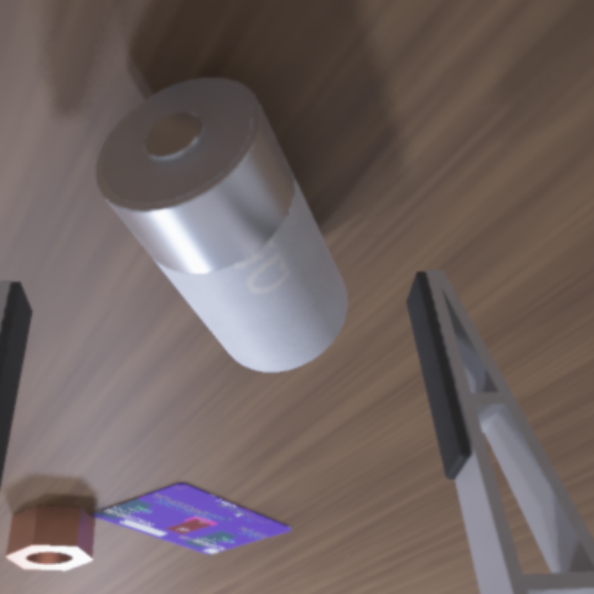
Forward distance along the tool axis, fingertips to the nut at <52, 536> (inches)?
Around 0.4 in forward.
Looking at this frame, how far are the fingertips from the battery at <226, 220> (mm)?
It measures 27 mm.
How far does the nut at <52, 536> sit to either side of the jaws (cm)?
7.6 cm to the left, more or less.
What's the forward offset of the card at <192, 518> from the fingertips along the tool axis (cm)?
About 2.2 cm.
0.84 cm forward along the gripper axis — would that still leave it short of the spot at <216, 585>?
Yes.
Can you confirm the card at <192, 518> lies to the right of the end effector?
No.
